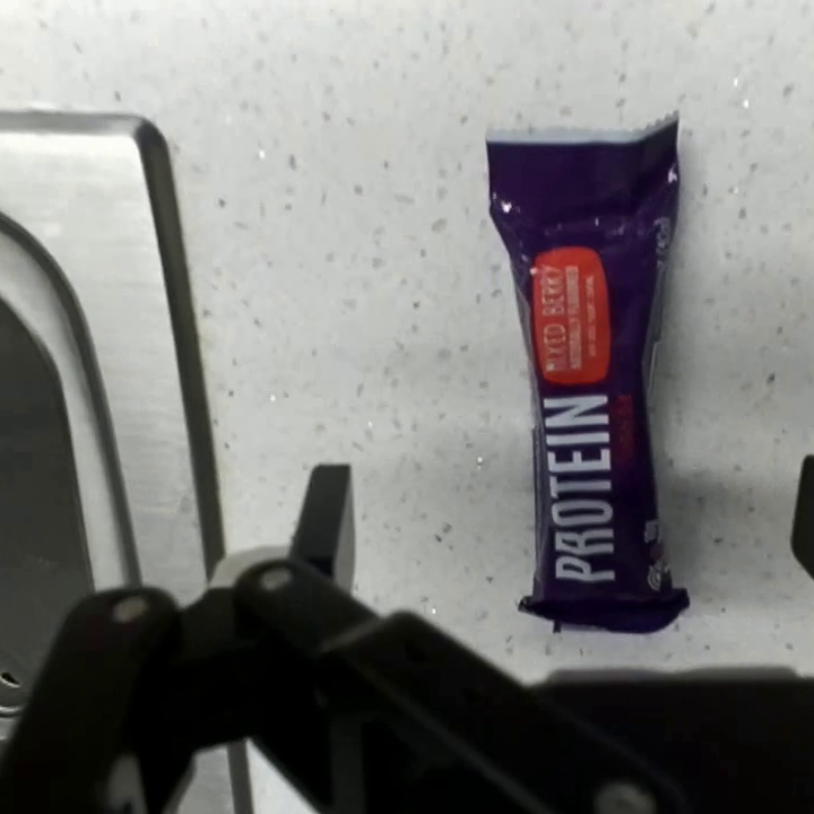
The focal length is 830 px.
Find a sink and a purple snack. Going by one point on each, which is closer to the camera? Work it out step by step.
Sink: pixel (123, 284), depth ≈ 24.5 cm
Purple snack: pixel (596, 389), depth ≈ 21.9 cm
Comparison: 21.9 < 24.5
Closer: purple snack
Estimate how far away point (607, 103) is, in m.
0.21
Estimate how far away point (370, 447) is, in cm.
25.4
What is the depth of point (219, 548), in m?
0.27
